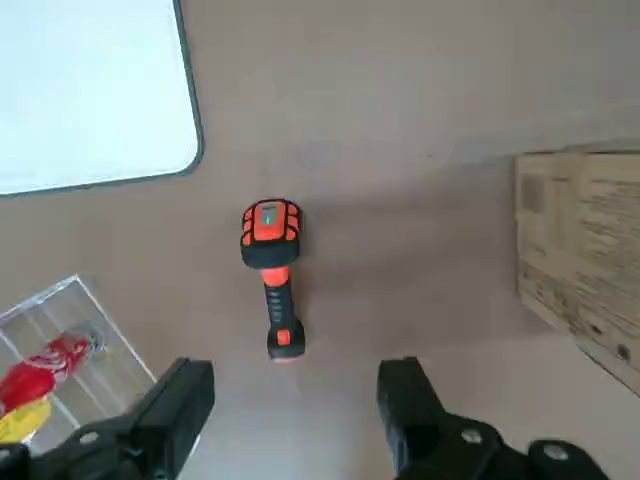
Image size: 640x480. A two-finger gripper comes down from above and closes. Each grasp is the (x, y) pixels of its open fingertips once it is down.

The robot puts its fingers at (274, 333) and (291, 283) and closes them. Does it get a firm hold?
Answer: No

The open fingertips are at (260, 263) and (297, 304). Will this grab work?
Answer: No

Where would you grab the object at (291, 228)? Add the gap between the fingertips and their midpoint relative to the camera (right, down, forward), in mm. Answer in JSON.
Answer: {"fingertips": [[258, 289], [301, 281]], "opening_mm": 54, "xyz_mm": [-54, 51, 478]}

